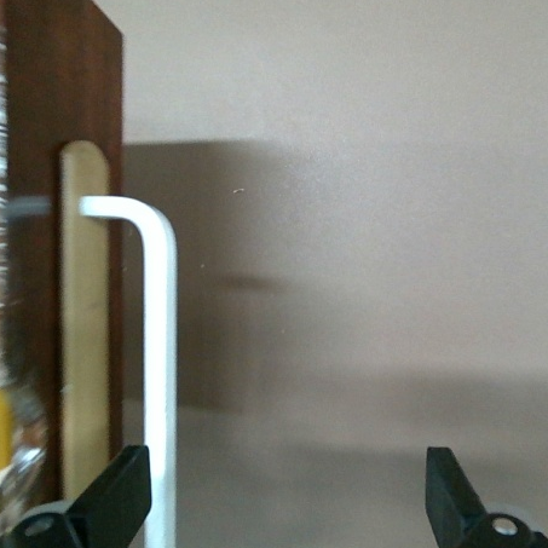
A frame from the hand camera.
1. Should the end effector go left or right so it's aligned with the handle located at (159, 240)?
left
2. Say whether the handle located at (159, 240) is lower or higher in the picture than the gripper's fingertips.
higher
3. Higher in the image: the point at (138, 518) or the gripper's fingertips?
the gripper's fingertips
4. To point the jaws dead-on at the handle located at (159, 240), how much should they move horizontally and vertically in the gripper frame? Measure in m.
0.048 to the left, 0.076 up
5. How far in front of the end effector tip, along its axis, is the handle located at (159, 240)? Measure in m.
0.013
